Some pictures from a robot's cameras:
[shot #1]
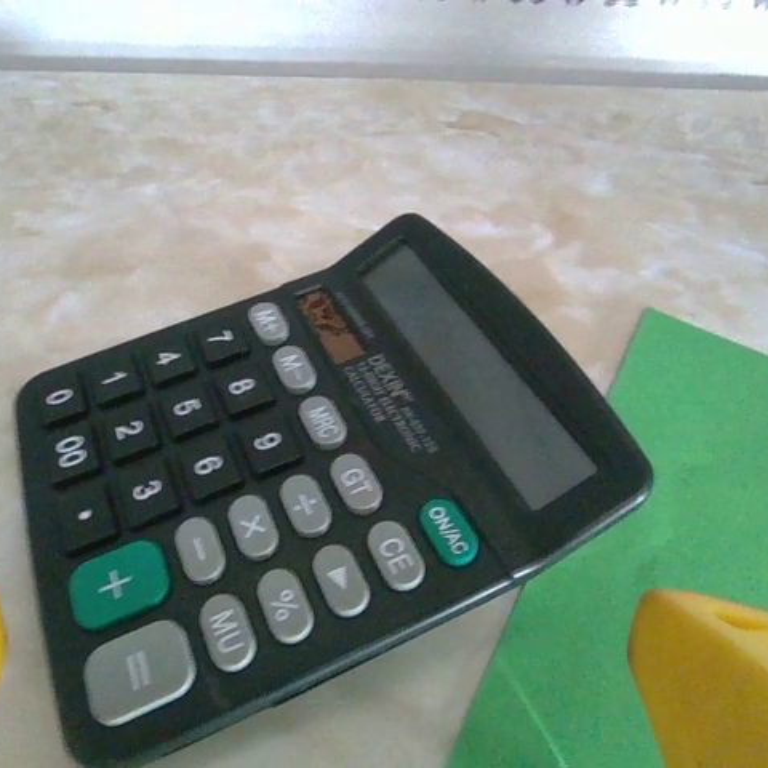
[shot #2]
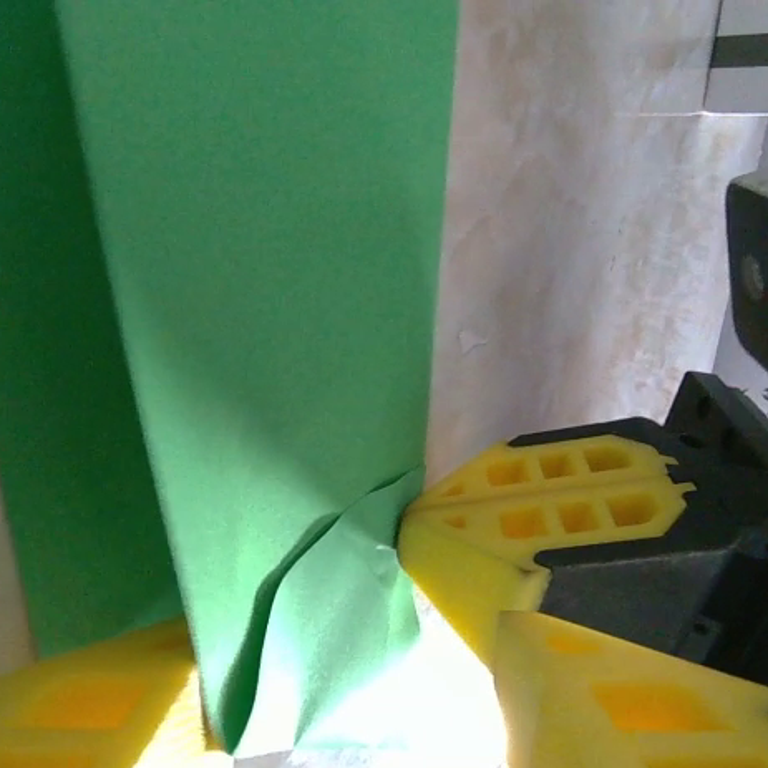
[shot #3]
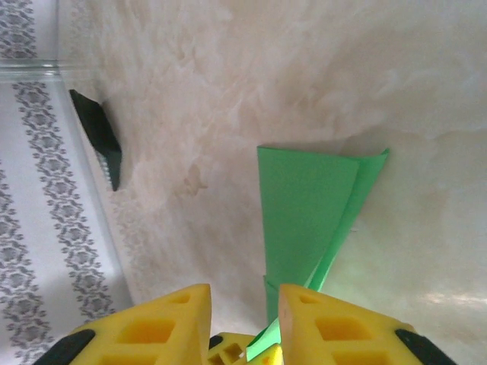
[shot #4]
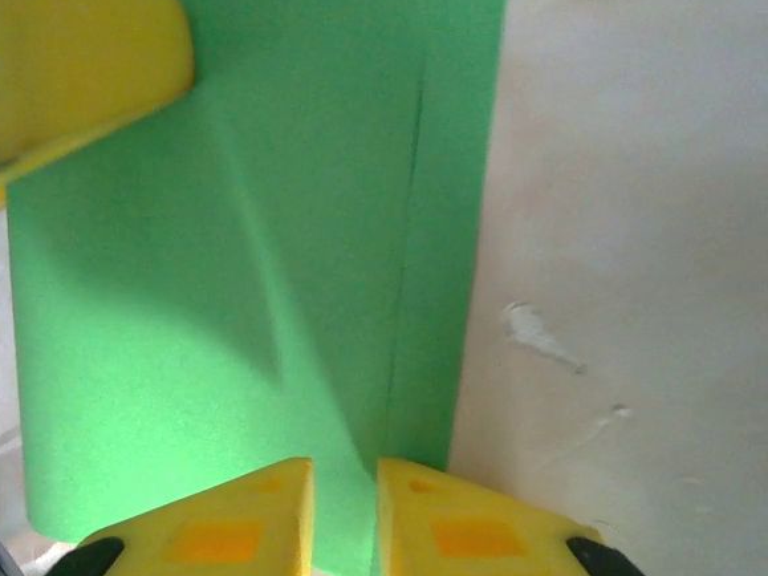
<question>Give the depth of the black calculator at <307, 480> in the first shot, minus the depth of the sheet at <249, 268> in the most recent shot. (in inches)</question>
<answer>2.3 inches</answer>
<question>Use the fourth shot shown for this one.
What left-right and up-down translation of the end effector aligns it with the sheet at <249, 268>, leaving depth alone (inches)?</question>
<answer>left 0.7 inches, up 1.3 inches</answer>
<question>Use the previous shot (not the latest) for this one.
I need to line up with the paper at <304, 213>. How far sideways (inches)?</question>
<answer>right 1.4 inches</answer>
